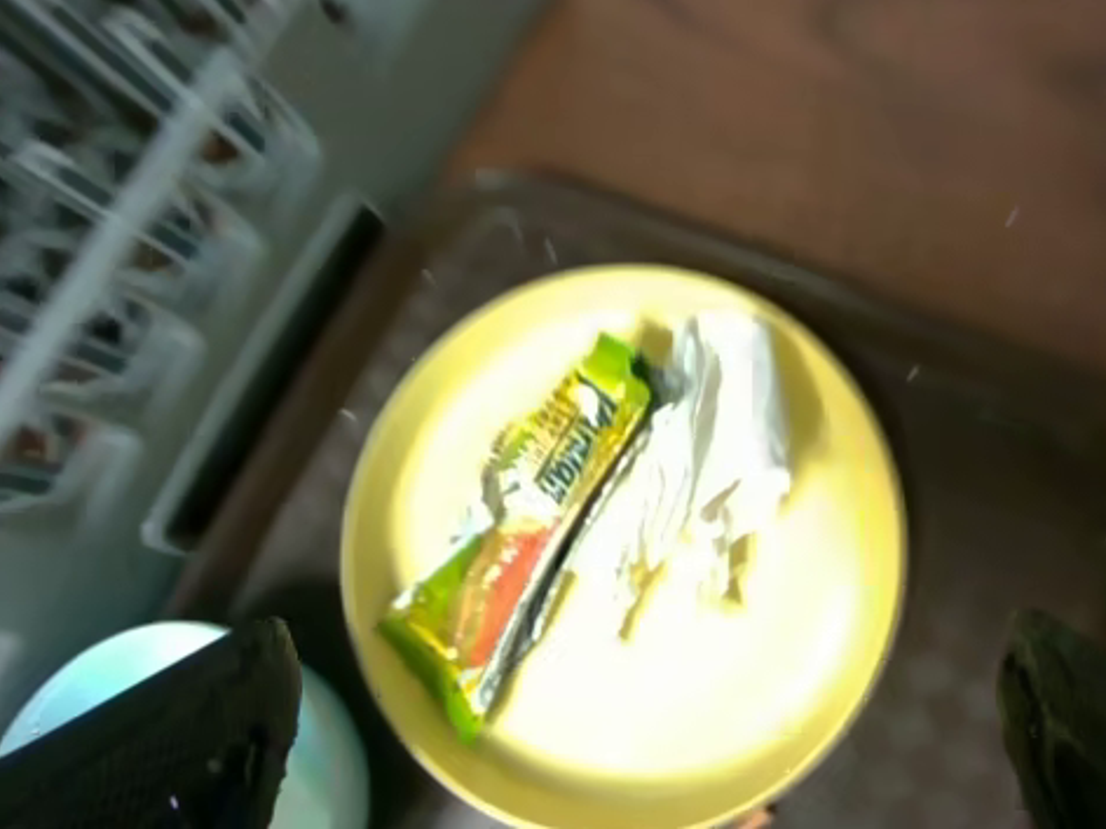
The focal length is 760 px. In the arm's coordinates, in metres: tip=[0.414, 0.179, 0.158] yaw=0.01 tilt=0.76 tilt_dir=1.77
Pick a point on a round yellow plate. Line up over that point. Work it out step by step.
Round yellow plate: at (664, 687)
Where the gripper would land: (723, 664)
Error right in the image ≈ -0.019 m
Error up in the image ≈ -0.007 m
Image right, in the arm's axes = (cos(yaw), sin(yaw)) = (cos(0.01), sin(0.01)) = (1.000, 0.010)
Image up, in the arm's axes = (-sin(yaw), cos(yaw)) = (-0.010, 1.000)
Move = error right × image right + error up × image up = -0.019 × (1.000, 0.010) + (-0.007) × (-0.010, 1.000) = (-0.019, -0.007) m
Target = tip + move = (0.414, 0.179) + (-0.019, -0.007) = (0.395, 0.172) m
Length of the move = √((-0.019)² + (-0.007)²) = 0.02025 m
Lined up already (within 0.02 m)? 0.02025 ≥ 0.02, so no
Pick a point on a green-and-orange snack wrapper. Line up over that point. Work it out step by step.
Green-and-orange snack wrapper: at (523, 514)
Where the gripper would land: (723, 664)
Error right in the image ≈ -0.064 m
Error up in the image ≈ 0.048 m
Image right, in the arm's axes = (cos(yaw), sin(yaw)) = (cos(0.01), sin(0.01)) = (1.000, 0.010)
Image up, in the arm's axes = (-sin(yaw), cos(yaw)) = (-0.010, 1.000)
Move = error right × image right + error up × image up = -0.064 × (1.000, 0.010) + 0.048 × (-0.010, 1.000) = (-0.064, 0.047) m
Target = tip + move = (0.414, 0.179) + (-0.064, 0.047) = (0.350, 0.226) m
Length of the move = √((-0.064)² + 0.047²) = 0.079 m
Lined up already (within 0.02 m)? 0.079 ≥ 0.02, so no
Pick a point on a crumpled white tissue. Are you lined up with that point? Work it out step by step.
Crumpled white tissue: at (708, 455)
Where the gripper would land: (723, 664)
Error right in the image ≈ 0.000 m
Error up in the image ≈ 0.063 m
Image right, in the arm's axes = (cos(yaw), sin(yaw)) = (cos(0.01), sin(0.01)) = (1.000, 0.010)
Image up, in the arm's axes = (-sin(yaw), cos(yaw)) = (-0.010, 1.000)
Move = error right × image right + error up × image up = 0.000 × (1.000, 0.010) + 0.063 × (-0.010, 1.000) = (-0.001, 0.063) m
Target = tip + move = (0.414, 0.179) + (-0.001, 0.063) = (0.413, 0.242) m
Length of the move = √((-0.001)² + 0.063²) = 0.063 m
Lined up (within 0.02 m)? 0.063 ≥ 0.02, so no
